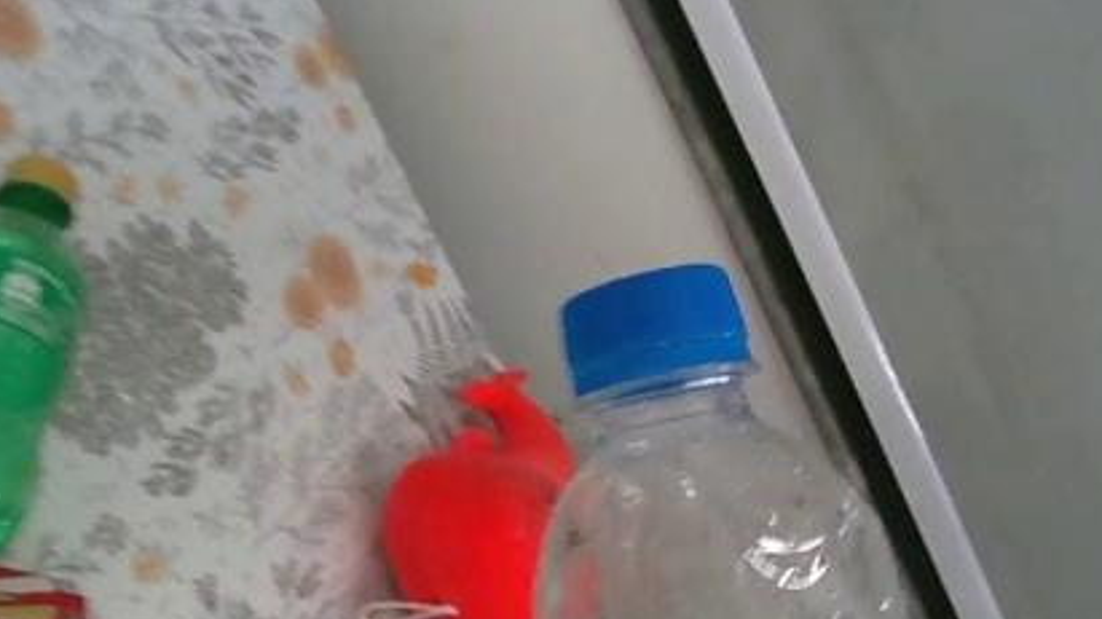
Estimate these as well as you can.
From the camera's view, a person staring at the red plush toy hears 'look at the blue cap near 660,322'. Which way do they turn, left or right?
a) left
b) right
b
Suppose the image is rotated so its right edge becomes the top edge. Would the red plush toy be above or below the blue cap near 660,322?
a) above
b) below
b
